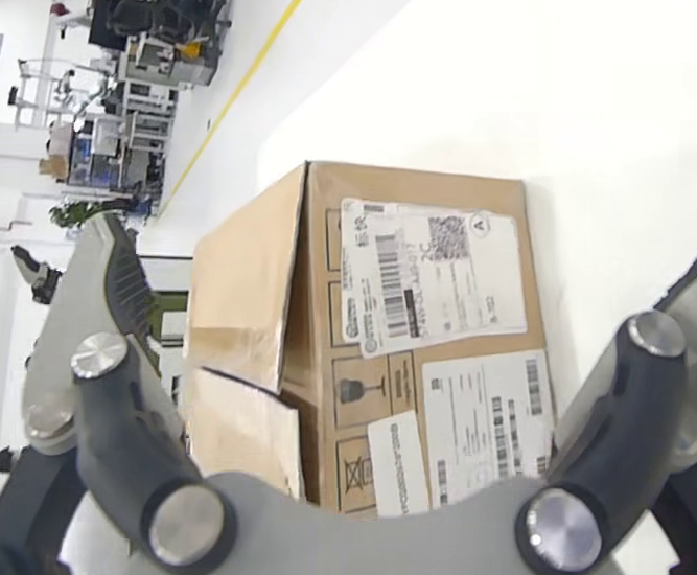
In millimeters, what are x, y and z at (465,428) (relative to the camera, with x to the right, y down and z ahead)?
(62, 76, 287)

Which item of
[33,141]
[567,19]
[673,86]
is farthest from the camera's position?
[33,141]

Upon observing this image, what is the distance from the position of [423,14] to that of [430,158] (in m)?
0.144

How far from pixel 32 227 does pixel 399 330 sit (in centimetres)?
701.8

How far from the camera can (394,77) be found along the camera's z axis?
0.490 m

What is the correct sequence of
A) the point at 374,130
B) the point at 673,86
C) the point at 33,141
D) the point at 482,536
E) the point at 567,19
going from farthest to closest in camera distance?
the point at 33,141 > the point at 374,130 > the point at 567,19 > the point at 673,86 > the point at 482,536

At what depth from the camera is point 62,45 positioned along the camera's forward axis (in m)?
5.412

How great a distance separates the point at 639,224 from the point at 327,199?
17.2 centimetres

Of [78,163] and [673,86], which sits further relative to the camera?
[78,163]

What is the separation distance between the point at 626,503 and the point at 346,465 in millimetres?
203

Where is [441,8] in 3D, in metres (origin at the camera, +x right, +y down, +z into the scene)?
(0.079, -0.250, 0.410)

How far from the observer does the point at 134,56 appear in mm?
3882

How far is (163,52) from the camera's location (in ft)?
12.476

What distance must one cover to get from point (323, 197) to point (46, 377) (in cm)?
18.7

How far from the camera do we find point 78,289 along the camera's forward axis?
10.3cm

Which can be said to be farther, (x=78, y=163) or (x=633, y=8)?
(x=78, y=163)

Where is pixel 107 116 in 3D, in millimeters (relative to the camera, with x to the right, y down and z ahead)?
(-2497, -1722, 5013)

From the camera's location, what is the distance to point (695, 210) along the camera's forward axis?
0.229 metres

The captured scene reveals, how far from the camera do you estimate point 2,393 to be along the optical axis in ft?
20.464

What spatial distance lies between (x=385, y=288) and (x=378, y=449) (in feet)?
0.260

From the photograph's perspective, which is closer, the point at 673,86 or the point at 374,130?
the point at 673,86

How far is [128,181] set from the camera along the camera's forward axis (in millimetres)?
5425

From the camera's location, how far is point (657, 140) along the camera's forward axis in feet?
0.796
